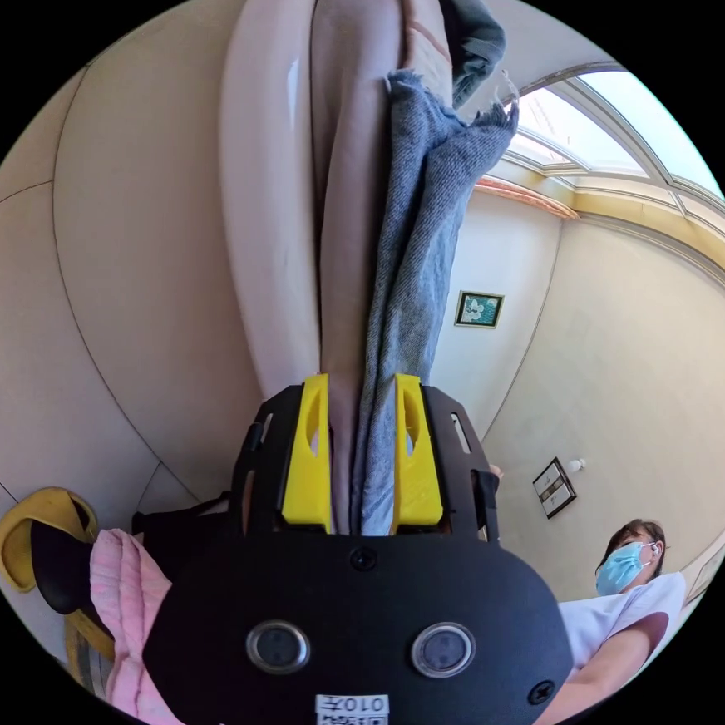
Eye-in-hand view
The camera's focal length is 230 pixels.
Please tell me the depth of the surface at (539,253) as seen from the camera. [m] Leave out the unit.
2.06
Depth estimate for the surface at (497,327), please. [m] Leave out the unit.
2.63
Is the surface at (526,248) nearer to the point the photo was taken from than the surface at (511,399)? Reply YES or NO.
YES
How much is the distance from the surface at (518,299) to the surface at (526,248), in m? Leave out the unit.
0.63
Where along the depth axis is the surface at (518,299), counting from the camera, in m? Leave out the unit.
2.41
